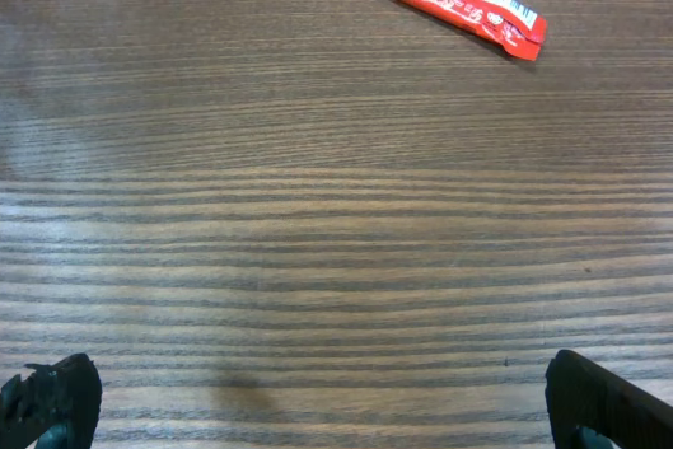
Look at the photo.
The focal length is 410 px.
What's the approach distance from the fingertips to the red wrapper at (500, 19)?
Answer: 16 centimeters
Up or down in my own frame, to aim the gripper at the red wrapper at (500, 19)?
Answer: up
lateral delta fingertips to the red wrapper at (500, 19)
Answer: 8 centimeters right
